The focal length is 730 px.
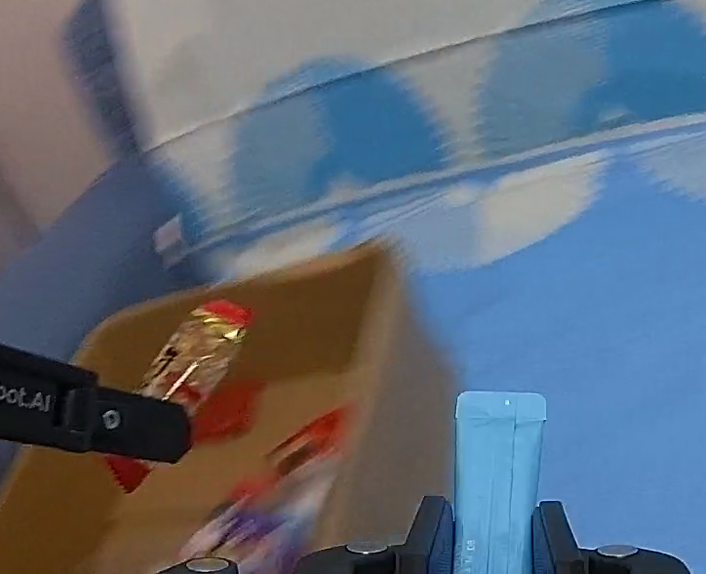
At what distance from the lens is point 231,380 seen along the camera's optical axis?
0.616 metres

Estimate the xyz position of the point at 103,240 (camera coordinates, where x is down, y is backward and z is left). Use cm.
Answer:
(-5.4, -78.4, 28.0)

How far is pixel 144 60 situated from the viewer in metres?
0.809

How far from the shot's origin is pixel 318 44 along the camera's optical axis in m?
0.752

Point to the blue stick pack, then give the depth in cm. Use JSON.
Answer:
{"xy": [498, 512], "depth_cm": 12.9}

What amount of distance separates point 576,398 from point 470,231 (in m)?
0.271

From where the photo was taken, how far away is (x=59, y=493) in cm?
51.8

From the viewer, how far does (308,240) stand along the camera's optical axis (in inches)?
33.05

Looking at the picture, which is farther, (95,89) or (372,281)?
(95,89)

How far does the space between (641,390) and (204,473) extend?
0.333 meters

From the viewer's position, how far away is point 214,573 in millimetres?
90

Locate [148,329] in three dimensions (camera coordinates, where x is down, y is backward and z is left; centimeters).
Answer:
(3.3, -60.3, 17.4)

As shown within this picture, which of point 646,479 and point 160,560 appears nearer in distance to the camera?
point 646,479

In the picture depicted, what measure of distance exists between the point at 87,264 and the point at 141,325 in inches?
7.56

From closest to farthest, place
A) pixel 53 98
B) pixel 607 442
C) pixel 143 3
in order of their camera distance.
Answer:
pixel 607 442, pixel 143 3, pixel 53 98

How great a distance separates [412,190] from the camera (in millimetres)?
795

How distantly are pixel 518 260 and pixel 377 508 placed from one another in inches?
13.40

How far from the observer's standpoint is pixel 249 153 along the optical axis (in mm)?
827
